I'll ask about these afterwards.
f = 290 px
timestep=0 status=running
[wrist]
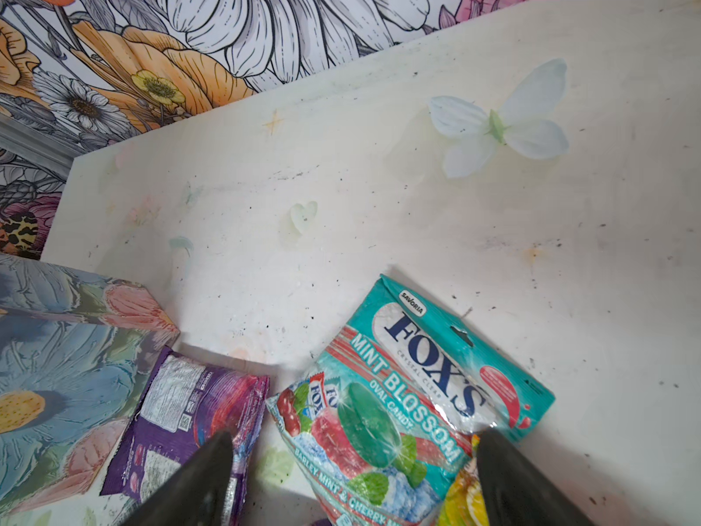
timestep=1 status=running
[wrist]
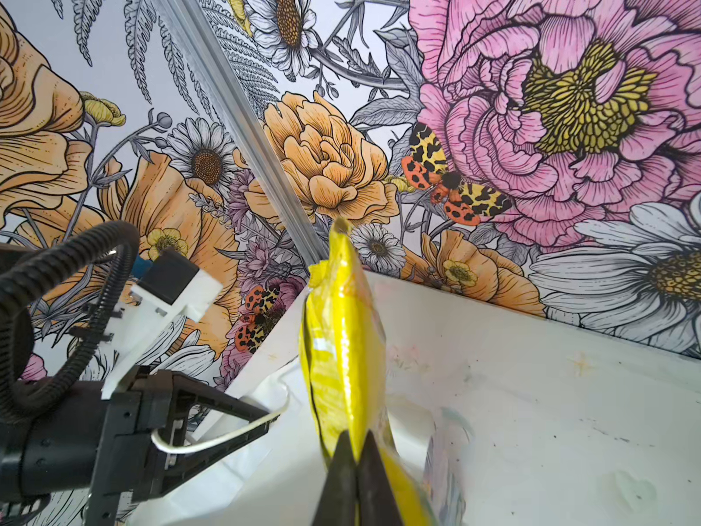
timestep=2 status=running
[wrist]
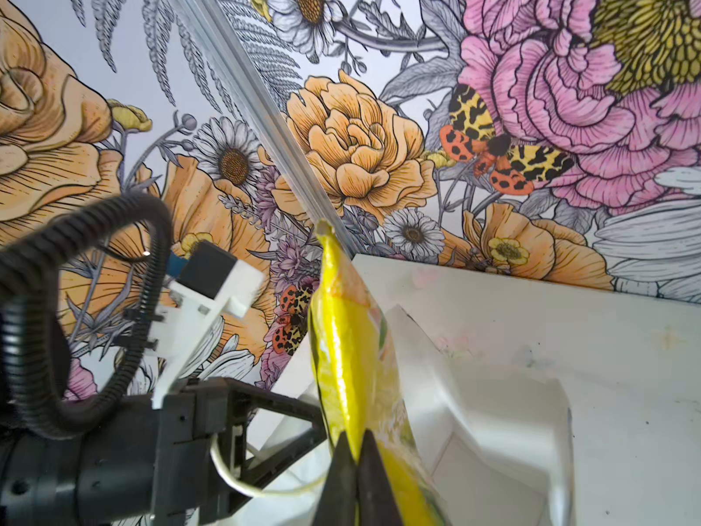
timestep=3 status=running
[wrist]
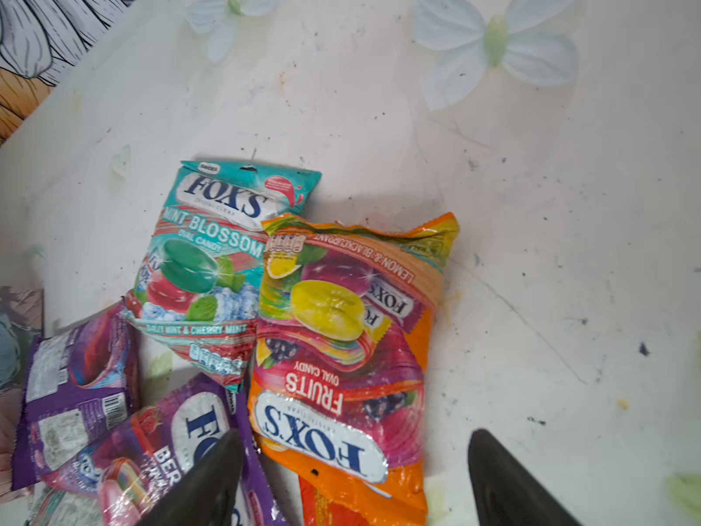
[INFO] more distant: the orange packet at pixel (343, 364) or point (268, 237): point (268, 237)
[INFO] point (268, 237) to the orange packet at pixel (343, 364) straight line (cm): 10
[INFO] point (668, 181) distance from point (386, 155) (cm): 15
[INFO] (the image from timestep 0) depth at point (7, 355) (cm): 20
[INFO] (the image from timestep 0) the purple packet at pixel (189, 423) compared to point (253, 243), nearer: purple packet at pixel (189, 423)
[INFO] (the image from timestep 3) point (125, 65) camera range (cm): 35
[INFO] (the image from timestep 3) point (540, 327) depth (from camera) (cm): 16
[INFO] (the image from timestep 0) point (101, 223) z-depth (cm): 49
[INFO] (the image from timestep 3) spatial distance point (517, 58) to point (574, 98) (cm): 4
